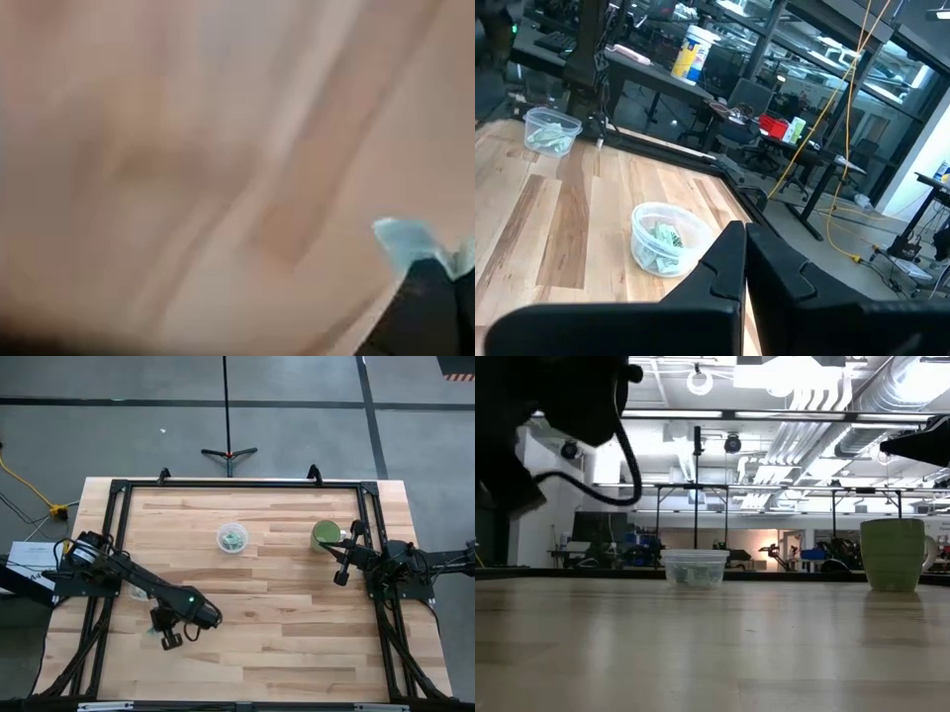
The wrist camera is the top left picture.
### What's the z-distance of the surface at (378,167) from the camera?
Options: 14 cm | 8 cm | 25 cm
14 cm

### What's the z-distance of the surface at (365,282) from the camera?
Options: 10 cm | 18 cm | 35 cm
18 cm

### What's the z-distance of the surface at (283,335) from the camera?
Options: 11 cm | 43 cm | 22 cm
22 cm

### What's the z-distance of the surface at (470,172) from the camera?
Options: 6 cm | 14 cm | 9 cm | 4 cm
14 cm

